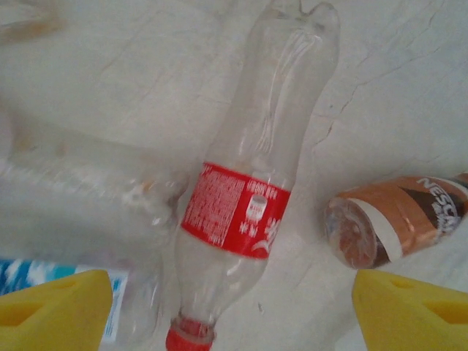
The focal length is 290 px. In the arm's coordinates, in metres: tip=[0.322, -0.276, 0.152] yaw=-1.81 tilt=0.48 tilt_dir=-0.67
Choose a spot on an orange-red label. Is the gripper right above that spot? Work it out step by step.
Orange-red label: pixel (235, 212)
Going straight down, the gripper lands at: (203, 235)
Gap right in the picture ≈ 0.017 m
Gap up in the picture ≈ 0.013 m
Picture right, in the arm's axes = (cos(yaw), sin(yaw)) = (cos(-1.81), sin(-1.81)) = (-0.237, -0.972)
Picture up, in the arm's axes = (-sin(yaw), cos(yaw)) = (0.972, -0.237)
Move = gap right × picture right + gap up × picture up = 0.017 × (-0.237, -0.972) + 0.013 × (0.972, -0.237) = (0.009, -0.020) m
Target = tip + move = (0.322, -0.276) + (0.009, -0.020) = (0.331, -0.296) m
Length of the move = √(0.009² + (-0.020)²) = 0.022 m
Lined up (within 0.02 m)? 0.022 ≥ 0.02, so no
